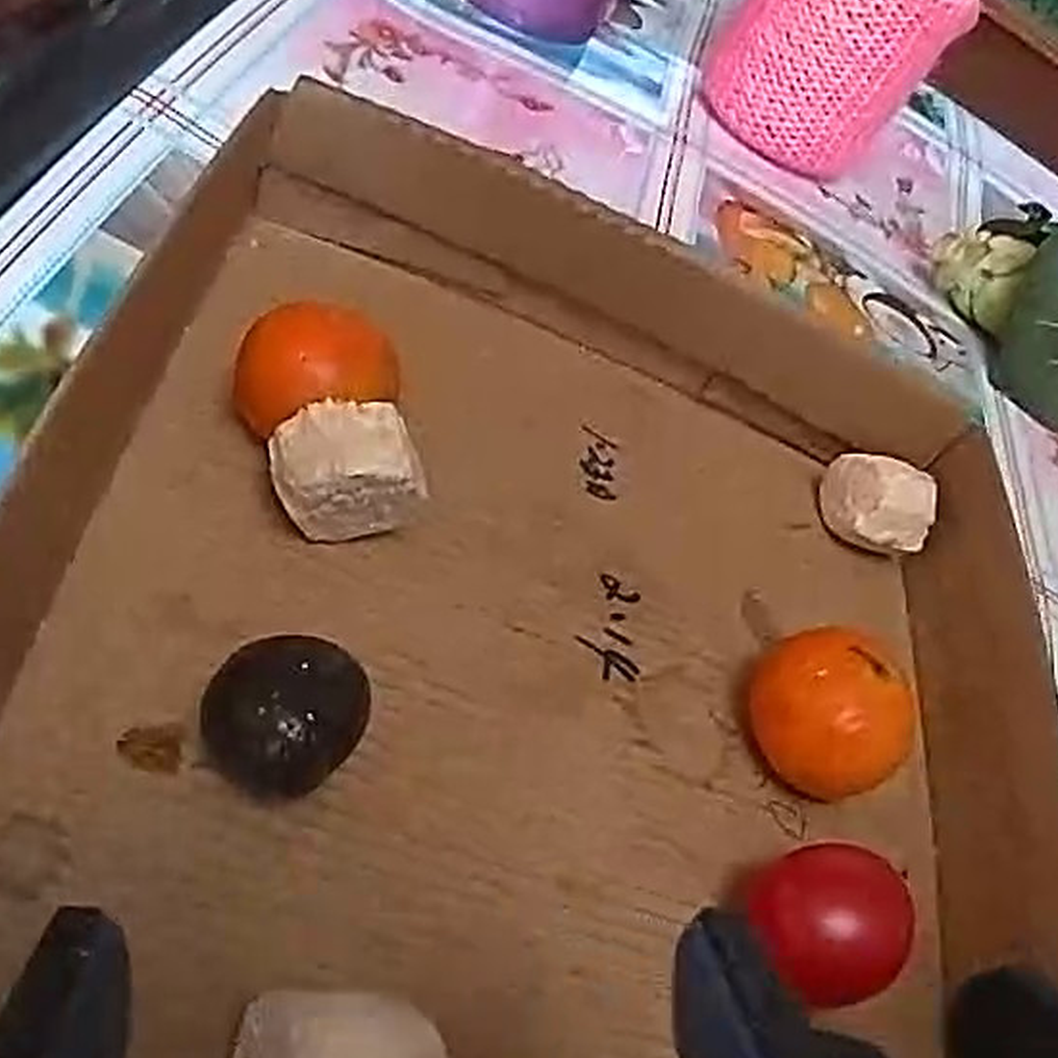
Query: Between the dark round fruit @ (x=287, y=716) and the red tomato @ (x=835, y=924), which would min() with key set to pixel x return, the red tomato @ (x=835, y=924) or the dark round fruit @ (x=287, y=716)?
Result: the dark round fruit
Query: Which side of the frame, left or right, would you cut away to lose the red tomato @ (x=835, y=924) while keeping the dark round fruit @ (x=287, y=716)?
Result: right
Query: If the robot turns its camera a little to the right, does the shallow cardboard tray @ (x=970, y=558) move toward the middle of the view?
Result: yes
